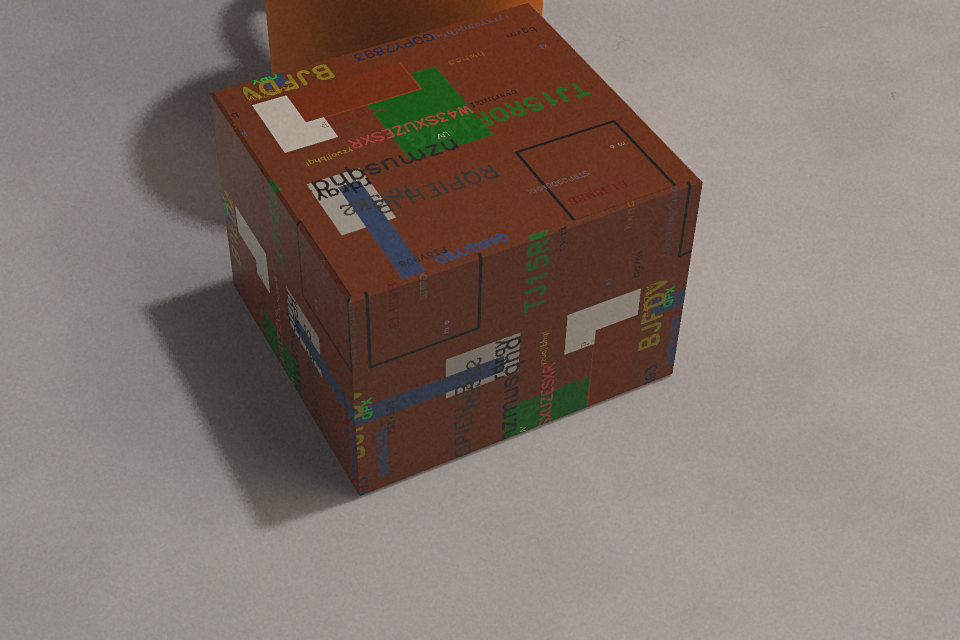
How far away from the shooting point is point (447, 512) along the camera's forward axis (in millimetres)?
337

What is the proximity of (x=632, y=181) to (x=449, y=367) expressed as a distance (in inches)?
2.16

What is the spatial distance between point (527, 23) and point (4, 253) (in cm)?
14.6

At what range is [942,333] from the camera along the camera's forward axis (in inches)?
14.95

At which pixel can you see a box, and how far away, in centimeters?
(453,238), 31.0 centimeters

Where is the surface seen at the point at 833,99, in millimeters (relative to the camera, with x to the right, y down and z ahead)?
(103, -64, 447)

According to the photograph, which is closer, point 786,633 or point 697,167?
point 786,633

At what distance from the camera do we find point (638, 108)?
44.2cm

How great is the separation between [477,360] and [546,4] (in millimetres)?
186

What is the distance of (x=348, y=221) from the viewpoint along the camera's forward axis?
12.32 inches

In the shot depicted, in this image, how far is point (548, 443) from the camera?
352mm

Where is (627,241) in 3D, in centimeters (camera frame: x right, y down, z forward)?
(3.1, -1.7, 32.6)

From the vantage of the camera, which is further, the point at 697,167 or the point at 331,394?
the point at 697,167

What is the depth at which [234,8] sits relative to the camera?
474 mm

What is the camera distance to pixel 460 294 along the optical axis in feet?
1.021

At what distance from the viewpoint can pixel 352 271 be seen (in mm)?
302

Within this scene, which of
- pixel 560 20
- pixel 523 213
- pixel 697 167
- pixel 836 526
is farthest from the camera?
pixel 560 20

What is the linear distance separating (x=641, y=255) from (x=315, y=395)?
79mm
